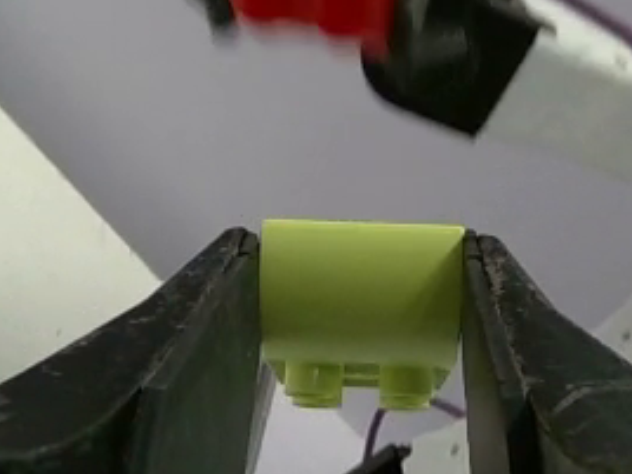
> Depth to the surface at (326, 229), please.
Around 14.3 centimetres.
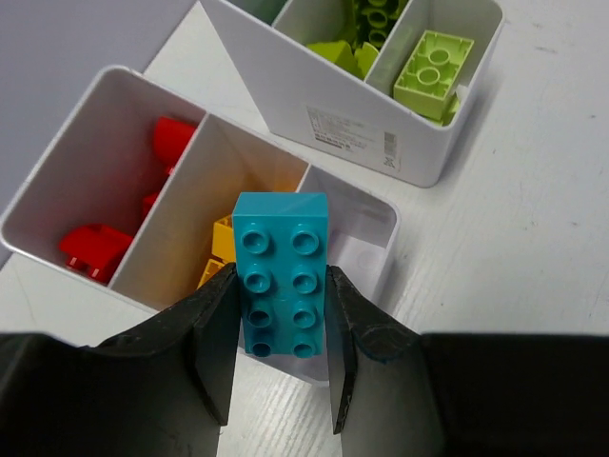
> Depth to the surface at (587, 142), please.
Around 24.8 centimetres.
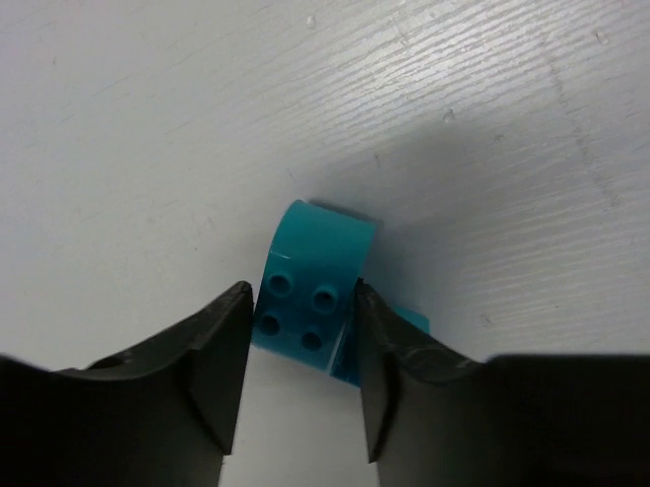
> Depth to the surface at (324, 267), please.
Around 13.3 centimetres.
